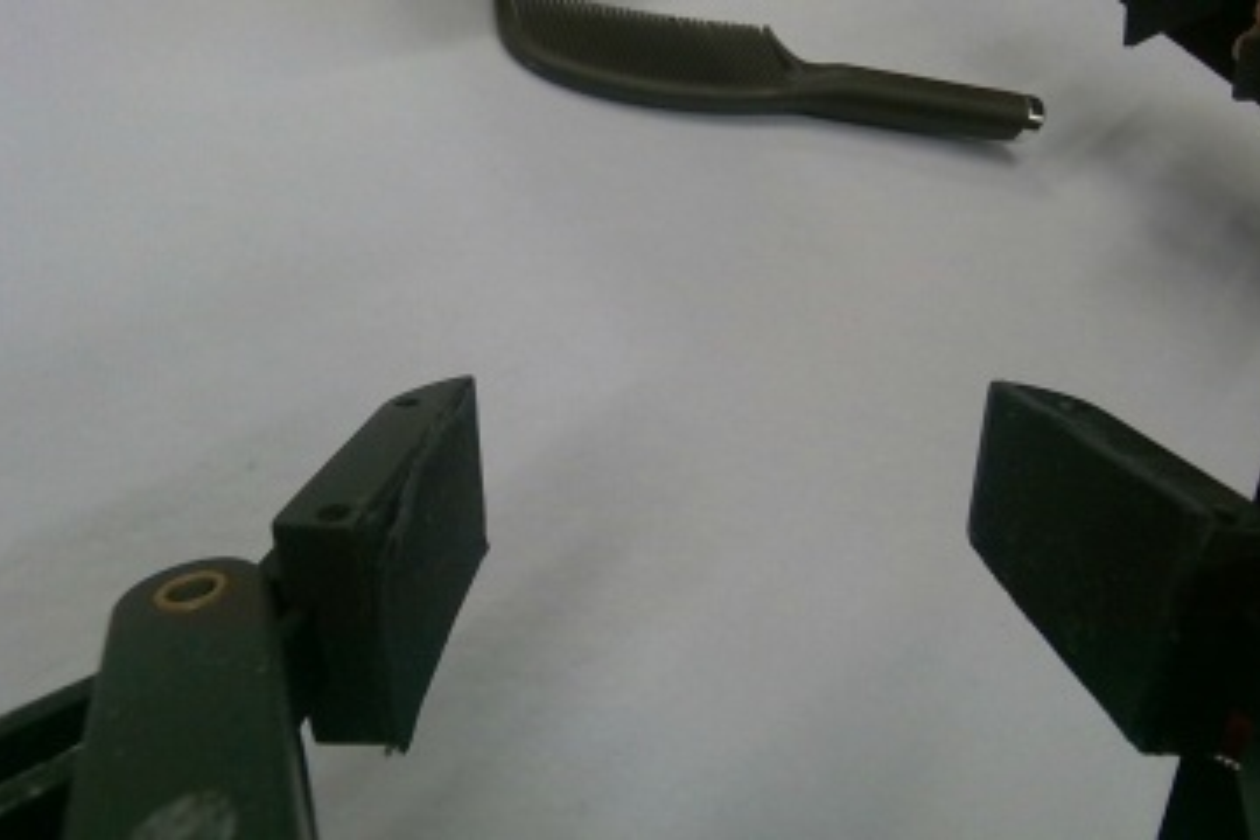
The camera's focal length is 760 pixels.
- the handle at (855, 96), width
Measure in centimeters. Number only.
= 2.0
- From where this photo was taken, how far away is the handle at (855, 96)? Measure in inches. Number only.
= 10.9
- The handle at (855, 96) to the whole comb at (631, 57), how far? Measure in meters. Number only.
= 0.086
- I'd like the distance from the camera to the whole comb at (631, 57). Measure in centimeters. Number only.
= 25.0
